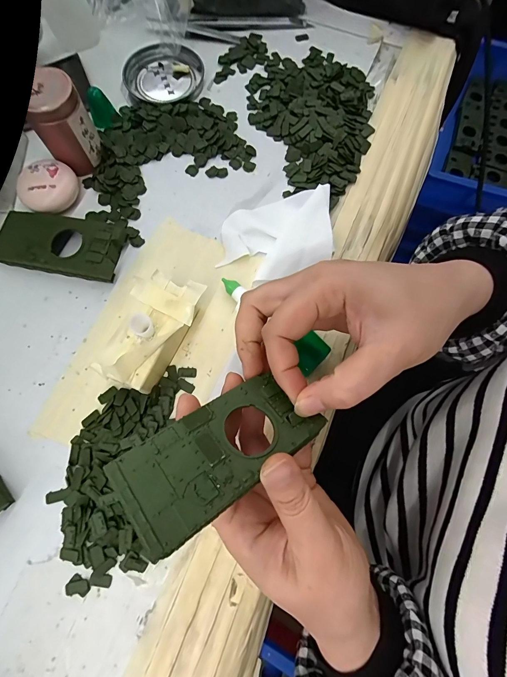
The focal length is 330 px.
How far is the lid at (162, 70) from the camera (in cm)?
33.3
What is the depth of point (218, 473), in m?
0.152
